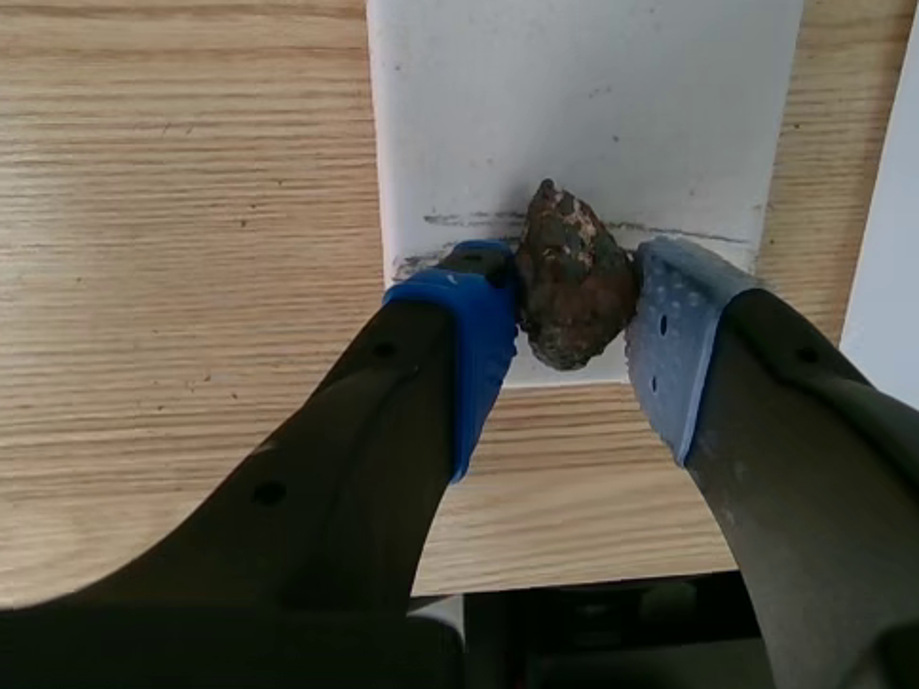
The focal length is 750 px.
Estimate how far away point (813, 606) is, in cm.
9.5
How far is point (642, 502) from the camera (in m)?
0.160
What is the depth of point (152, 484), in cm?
14.3
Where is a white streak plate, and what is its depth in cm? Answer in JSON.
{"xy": [595, 50], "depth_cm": 10.0}
